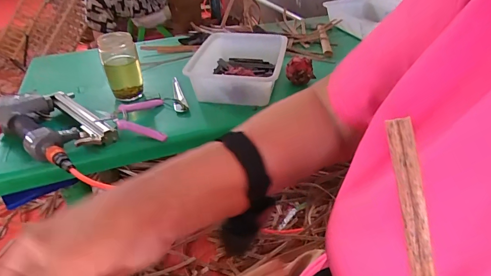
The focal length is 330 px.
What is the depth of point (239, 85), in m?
0.79
